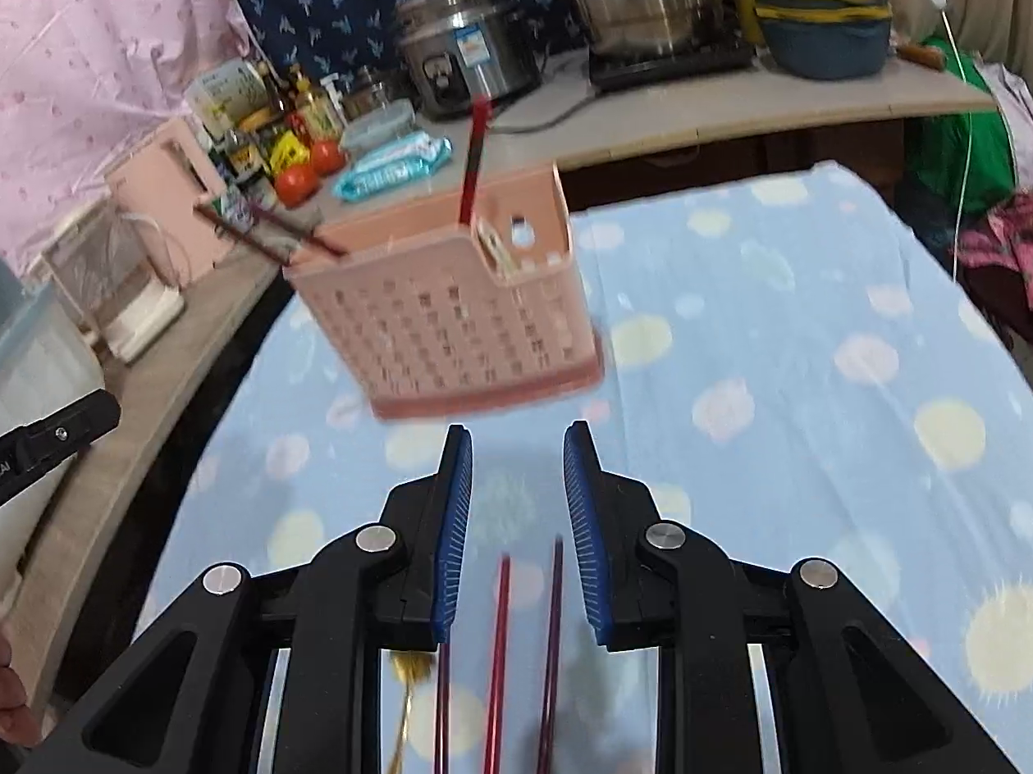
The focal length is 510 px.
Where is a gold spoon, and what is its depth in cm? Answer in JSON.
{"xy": [413, 669], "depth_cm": 22.6}
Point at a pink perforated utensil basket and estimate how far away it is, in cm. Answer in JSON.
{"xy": [431, 332], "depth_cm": 32.6}
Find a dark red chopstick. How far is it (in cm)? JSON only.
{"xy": [473, 151], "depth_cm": 24.9}
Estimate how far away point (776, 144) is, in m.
0.672
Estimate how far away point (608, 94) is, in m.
0.770
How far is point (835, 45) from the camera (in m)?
0.536
